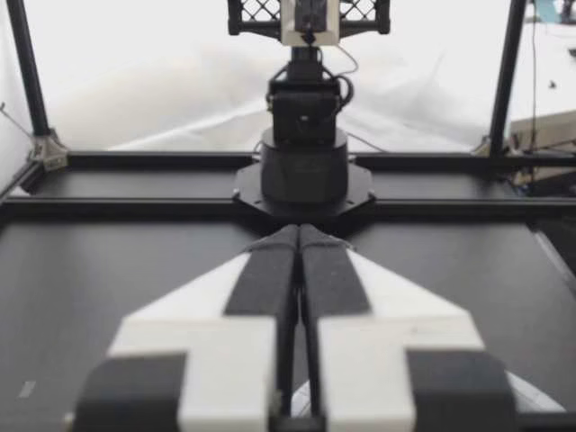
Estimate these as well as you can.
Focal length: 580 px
> What depth does the camera see the spot at 407,165 at?
A. 470 millimeters
B. 2571 millimeters
C. 828 millimeters
D. 1459 millimeters
C
> Depth reading at the spot at 44,208?
A. 696 millimeters
B. 2531 millimeters
C. 365 millimeters
D. 1327 millimeters
A
> Please tell me the depth of the spot at 76,205 as seen from the camera.
A. 692 millimeters
B. 1334 millimeters
C. 359 millimeters
A
> Where along the depth axis is the spot at 30,202, counting from the camera?
A. 241 millimeters
B. 408 millimeters
C. 142 millimeters
D. 694 millimeters
D
> I'd like the distance from the camera to the spot at 432,166.
A. 827 millimeters
B. 7464 millimeters
C. 1722 millimeters
D. 3585 millimeters
A
